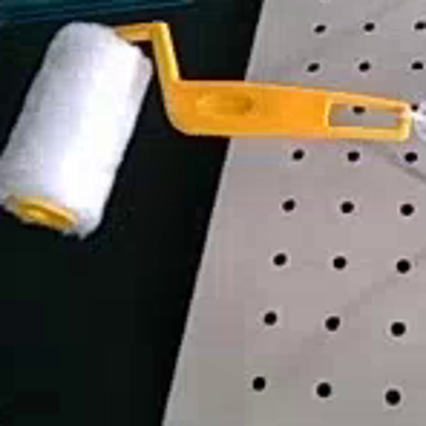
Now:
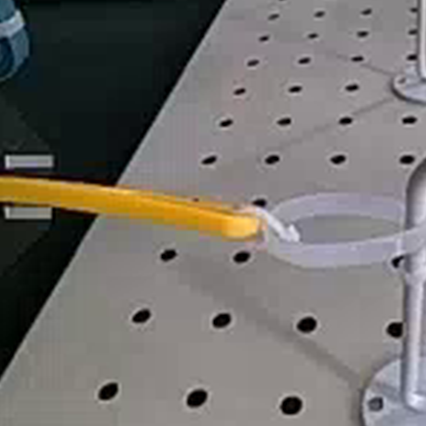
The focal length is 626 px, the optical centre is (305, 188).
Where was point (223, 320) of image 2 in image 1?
[354, 156]
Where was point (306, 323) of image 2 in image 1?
[410, 156]
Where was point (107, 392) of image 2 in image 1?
[289, 205]
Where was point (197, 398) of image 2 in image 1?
[347, 207]
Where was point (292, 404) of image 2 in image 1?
[407, 208]
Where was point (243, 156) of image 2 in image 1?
[345, 25]
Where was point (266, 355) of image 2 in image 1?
[385, 178]
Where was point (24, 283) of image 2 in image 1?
hidden
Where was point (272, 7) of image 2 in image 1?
out of view
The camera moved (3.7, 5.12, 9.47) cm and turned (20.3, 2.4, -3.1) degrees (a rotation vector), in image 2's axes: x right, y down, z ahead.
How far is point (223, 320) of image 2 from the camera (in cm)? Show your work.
Match in image 1: (354, 156)
Lens distortion: small
Corrected for the turn = (354, 156) rotated by (-20.3, -2.4, 3.1) degrees = (325, 386)
Parallax in x = 325 - 223 = 102 px
Pixels from centre = 325 - 305 = 20 px
Depth = (focal length * move right - pixels from centre * move ahead) / parallax = (626 * 3.7 - 20 * 9.47) / 102 = (2316.2 - 189.4) / 102 = 2126.8 / 102 = 20.9 cm
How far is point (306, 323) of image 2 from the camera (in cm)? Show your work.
Match in image 1: (410, 156)
Lens distortion: small
Corrected for the turn = (410, 156) rotated by (-20.3, -2.4, 3.1) degrees = (383, 389)
Parallax in x = 383 - 306 = 77 px
Pixels from centre = 383 - 305 = 78 px
Depth = (focal length * move right - pixels from centre * move ahead) / parallax = (626 * 3.7 - 78 * 9.47) / 77 = (2316.2 - 738.66) / 77 = 1577.54 / 77 = 20.5 cm
